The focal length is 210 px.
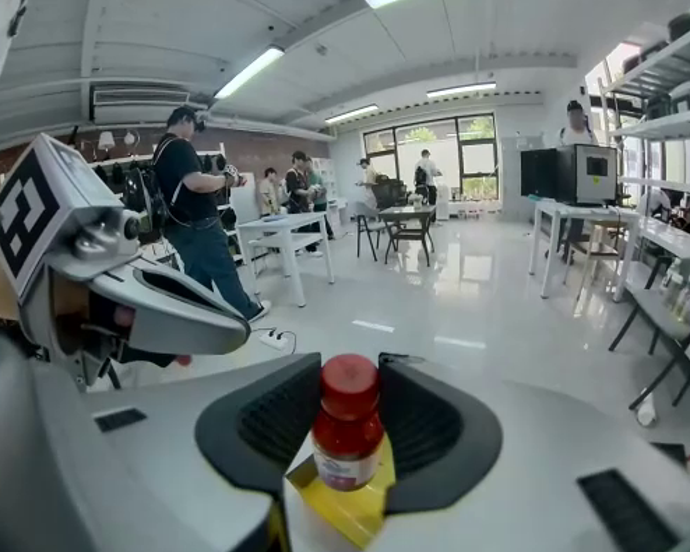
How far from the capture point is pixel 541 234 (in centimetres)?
283.3

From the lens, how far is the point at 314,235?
2127mm

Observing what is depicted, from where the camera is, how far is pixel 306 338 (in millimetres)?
1593

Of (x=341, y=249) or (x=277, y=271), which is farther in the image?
(x=341, y=249)

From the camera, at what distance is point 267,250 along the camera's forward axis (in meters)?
4.011

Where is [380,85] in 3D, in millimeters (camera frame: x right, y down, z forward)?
(615, -3267, 2762)

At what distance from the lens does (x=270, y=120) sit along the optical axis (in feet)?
12.986

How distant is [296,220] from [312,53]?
7.719 feet

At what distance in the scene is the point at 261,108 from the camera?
10.545ft

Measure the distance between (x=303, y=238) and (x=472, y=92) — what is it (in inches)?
192.83

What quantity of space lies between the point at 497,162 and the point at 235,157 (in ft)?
19.040

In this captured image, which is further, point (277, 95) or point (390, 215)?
point (277, 95)

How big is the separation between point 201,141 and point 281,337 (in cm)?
375.4

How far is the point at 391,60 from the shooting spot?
213.7cm

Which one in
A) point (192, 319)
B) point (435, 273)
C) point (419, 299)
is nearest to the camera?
point (192, 319)

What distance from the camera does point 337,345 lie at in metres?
1.488

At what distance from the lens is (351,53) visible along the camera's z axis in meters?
1.936

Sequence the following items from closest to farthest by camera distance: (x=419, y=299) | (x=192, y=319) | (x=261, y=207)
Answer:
1. (x=192, y=319)
2. (x=419, y=299)
3. (x=261, y=207)

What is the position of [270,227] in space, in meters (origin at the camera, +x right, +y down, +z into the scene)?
(-0.662, -0.422, 1.766)

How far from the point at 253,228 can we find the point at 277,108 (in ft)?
10.869

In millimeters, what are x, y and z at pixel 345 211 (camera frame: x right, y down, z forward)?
(17, -1843, 5849)

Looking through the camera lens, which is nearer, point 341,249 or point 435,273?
point 435,273

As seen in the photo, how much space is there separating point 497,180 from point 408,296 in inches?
176.86
